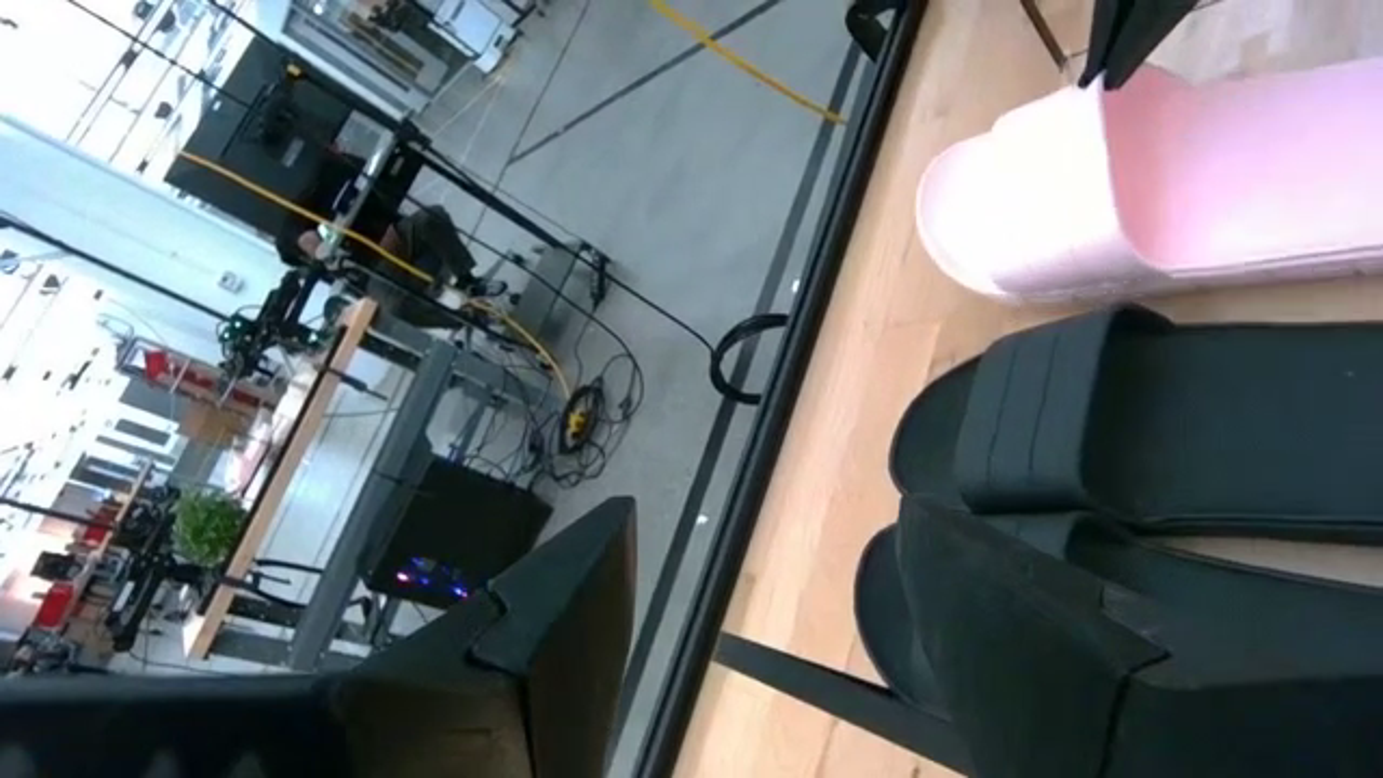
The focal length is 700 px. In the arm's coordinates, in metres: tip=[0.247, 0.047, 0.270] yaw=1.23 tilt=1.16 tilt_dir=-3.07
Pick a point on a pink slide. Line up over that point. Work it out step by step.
Pink slide: pixel (1163, 184)
Where the gripper would land: (1223, 769)
Error right in the picture ≈ 0.085 m (measured parallel to the ground, though from here the point appears left of the landing spot)
Error up in the picture ≈ 0.217 m
Picture right, in the arm's axes = (cos(yaw), sin(yaw)) = (cos(1.23), sin(1.23)) = (0.334, 0.942)
Picture up, in the arm's axes = (-sin(yaw), cos(yaw)) = (-0.942, 0.334)
Move = error right * picture right + error up * picture up = 0.085 * (0.334, 0.942) + 0.217 * (-0.942, 0.334) = (-0.176, 0.153) m
Goal = tip + move = (0.247, 0.047) + (-0.176, 0.153) = (0.071, 0.200) m
Length of the move = sqrt((-0.176)^2 + 0.153^2) = 0.233 m
Lined up already (within 0.02 m)? 0.233 >= 0.02, so no
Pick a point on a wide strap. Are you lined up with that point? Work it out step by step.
Wide strap: pixel (1021, 444)
Where the gripper would land: (1223, 769)
Error right in the picture ≈ -0.007 m
Error up in the picture ≈ 0.109 m
Picture right, in the arm's axes = (cos(yaw), sin(yaw)) = (cos(1.23), sin(1.23)) = (0.334, 0.942)
Picture up, in the arm's axes = (-sin(yaw), cos(yaw)) = (-0.942, 0.334)
Move = error right * picture right + error up * picture up = -0.007 * (0.334, 0.942) + 0.109 * (-0.942, 0.334) = (-0.105, 0.030) m
Goal = tip + move = (0.247, 0.047) + (-0.105, 0.030) = (0.142, 0.077) m
Length of the move = sqrt((-0.105)^2 + 0.030^2) = 0.109 m
Lined up (within 0.02 m)? 0.109 >= 0.02, so no
